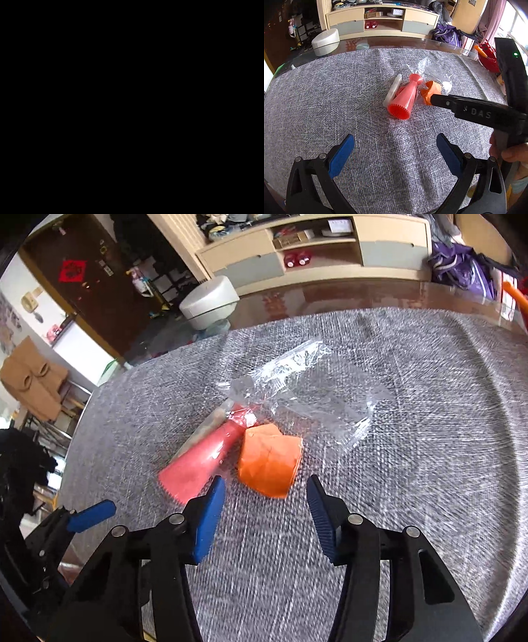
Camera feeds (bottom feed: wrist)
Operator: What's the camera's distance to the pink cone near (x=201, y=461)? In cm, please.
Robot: Along the camera's viewing axis, the pink cone near (x=201, y=461) is 14.8 cm out.
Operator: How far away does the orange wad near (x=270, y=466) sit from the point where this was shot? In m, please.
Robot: In camera coordinates, the orange wad near (x=270, y=466) has a depth of 0.130 m.
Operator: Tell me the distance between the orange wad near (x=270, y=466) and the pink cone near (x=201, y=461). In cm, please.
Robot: The pink cone near (x=201, y=461) lies at a distance from the orange wad near (x=270, y=466) of about 5.4 cm.
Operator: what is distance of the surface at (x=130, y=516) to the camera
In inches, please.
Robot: Relative to the camera, the surface at (x=130, y=516) sits at a depth of 7.3 in.
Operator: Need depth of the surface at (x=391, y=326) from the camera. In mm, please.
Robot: The surface at (x=391, y=326) has a depth from the camera of 174 mm.
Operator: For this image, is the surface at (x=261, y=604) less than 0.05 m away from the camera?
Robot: no
